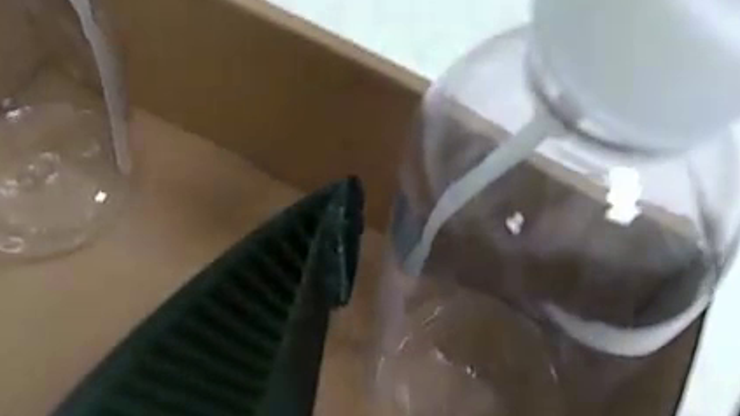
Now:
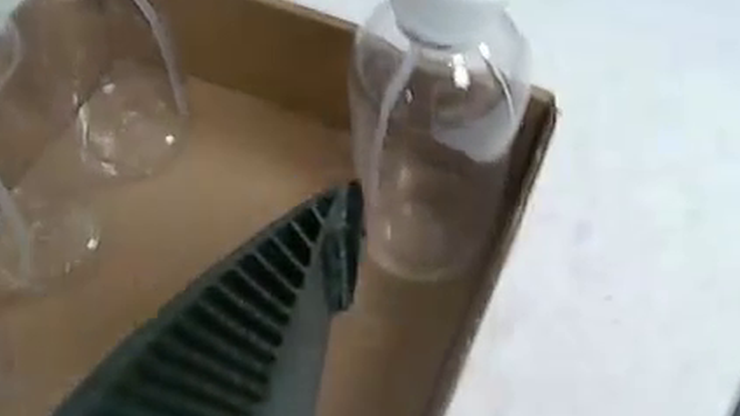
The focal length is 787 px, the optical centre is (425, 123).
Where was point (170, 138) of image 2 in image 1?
[100, 199]
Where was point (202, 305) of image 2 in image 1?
on the gripper
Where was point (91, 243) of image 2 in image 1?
out of view
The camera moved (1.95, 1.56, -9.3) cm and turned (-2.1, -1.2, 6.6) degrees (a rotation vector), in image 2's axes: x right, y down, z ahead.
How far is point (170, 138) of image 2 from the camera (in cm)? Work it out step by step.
Match in image 1: (100, 199)
Lens distortion: small
Corrected for the turn = (100, 199) rotated by (2.1, 1.2, -6.6) degrees = (129, 205)
Parallax in y = 205 − 138 = 67 px
Pixels from centre = 205 − 123 = 82 px
Depth = (focal length × move down − pixels from centre × move ahead) ÷ parallax = (787 × 1.56 − 82 × (-9.3)) ÷ 67 = (1227.72 − (-762.6)) ÷ 67 = 1990.32 ÷ 67 = 29.7 cm
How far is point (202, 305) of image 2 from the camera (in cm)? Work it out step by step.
Match in image 1: it moves with the camera, so can't triangulate
Depth by eye ≈ 10.3 cm
